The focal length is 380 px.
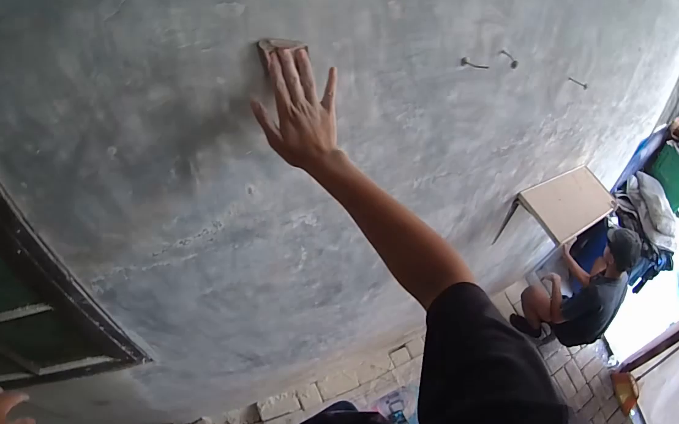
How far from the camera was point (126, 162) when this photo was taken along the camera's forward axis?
1.606 feet

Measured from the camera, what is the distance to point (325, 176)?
49.8 cm

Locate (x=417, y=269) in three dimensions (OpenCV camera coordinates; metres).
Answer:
(0.096, 0.070, 0.451)

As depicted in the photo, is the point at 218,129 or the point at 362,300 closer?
the point at 218,129

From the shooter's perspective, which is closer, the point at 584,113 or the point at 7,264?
the point at 7,264

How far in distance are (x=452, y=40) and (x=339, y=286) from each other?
755 mm

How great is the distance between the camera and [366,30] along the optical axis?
0.501 m

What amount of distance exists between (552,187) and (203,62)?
4.235 ft

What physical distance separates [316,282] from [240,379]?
0.683 meters

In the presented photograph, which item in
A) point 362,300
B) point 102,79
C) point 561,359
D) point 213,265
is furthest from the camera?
point 561,359

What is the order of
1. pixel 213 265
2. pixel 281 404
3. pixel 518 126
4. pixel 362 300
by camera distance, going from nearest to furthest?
1. pixel 213 265
2. pixel 518 126
3. pixel 362 300
4. pixel 281 404

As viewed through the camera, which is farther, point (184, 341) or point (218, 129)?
point (184, 341)

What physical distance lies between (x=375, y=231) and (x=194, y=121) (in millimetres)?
292

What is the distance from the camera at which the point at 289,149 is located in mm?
502

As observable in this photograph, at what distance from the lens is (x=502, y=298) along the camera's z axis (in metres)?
2.218

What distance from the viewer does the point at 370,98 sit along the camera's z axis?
1.983ft

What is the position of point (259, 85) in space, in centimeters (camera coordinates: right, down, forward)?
(-11.0, -17.9, 50.0)

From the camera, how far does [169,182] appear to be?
0.553 m

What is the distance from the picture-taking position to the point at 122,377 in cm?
101.9

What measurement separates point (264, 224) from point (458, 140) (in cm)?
46.0

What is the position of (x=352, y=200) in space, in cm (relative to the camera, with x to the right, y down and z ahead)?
(1.7, -1.5, 48.7)

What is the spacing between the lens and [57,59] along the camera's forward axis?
1.070 ft

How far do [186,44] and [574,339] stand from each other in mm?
2275
